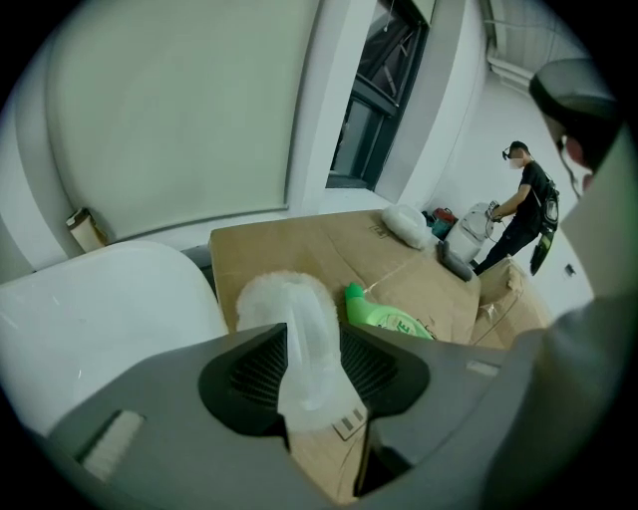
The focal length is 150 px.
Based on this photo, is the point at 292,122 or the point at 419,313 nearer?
the point at 419,313

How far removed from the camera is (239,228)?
1.004 feet

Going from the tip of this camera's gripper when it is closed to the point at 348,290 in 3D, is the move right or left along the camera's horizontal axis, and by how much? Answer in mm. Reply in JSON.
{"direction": "right", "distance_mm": 48}

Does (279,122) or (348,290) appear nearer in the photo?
(348,290)

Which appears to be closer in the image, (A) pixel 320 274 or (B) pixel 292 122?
(A) pixel 320 274

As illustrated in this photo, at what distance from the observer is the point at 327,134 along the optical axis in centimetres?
39.0

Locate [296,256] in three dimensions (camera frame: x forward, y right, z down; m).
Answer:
(0.290, -0.035, 0.006)

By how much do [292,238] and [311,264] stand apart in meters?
0.078

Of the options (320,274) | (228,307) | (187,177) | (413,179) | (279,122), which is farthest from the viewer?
(413,179)

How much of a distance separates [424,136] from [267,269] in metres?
1.217

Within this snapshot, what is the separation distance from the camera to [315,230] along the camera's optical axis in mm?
362

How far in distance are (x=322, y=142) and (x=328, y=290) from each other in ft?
1.419

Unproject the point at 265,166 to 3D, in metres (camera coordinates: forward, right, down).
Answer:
(0.523, -0.190, -0.336)

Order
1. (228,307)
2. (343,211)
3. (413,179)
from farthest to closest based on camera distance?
(413,179) → (343,211) → (228,307)

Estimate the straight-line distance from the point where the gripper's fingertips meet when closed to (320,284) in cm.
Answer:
14.8

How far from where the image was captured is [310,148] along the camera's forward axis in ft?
1.331

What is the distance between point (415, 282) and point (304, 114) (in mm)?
569

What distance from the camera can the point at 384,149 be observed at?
95.0cm

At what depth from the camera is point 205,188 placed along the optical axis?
439mm

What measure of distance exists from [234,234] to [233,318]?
0.176 meters

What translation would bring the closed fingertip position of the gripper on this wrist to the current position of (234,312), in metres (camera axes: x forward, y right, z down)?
(0.081, -0.121, 0.031)

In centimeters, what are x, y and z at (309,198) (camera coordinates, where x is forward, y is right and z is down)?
(53.2, -1.9, -20.0)

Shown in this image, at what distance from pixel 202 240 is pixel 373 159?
1.258 metres

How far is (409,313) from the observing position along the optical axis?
0.814 feet

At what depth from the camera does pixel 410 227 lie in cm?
39.9

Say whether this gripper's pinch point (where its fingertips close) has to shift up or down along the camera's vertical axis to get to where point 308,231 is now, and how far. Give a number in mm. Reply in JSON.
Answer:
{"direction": "up", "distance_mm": 105}

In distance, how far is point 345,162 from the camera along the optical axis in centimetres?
124.3
